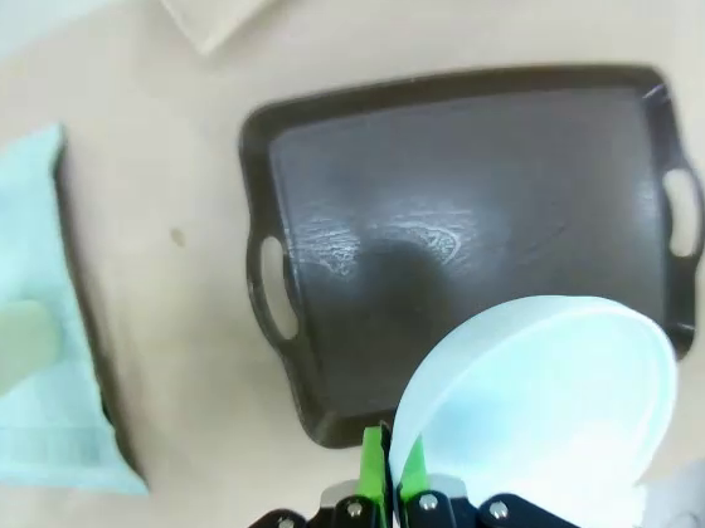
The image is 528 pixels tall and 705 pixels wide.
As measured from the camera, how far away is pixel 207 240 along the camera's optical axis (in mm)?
360

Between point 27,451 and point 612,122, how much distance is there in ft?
2.099

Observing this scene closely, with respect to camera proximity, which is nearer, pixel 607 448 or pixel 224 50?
pixel 607 448

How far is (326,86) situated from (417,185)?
111 millimetres

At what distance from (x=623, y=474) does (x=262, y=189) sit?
316 millimetres

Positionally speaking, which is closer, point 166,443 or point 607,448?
point 607,448

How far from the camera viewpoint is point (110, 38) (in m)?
0.324

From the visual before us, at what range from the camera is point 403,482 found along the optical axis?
10.8 centimetres

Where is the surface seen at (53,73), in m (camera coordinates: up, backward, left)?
(0.172, -0.319, 0.264)

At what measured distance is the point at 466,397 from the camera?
0.151m

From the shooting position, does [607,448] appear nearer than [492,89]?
Yes

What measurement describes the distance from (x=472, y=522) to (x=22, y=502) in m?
0.514

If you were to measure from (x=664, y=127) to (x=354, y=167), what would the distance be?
0.302 meters

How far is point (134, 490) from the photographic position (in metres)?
0.376

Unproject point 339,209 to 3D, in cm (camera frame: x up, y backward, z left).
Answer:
(4.4, -36.6, 1.1)

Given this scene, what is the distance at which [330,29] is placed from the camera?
13.84 inches

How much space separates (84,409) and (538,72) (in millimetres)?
508

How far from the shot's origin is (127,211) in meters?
0.348

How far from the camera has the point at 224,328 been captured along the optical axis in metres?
0.371

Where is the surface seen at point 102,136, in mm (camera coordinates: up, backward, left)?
(110, -336, 210)

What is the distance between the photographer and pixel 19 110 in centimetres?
31.8
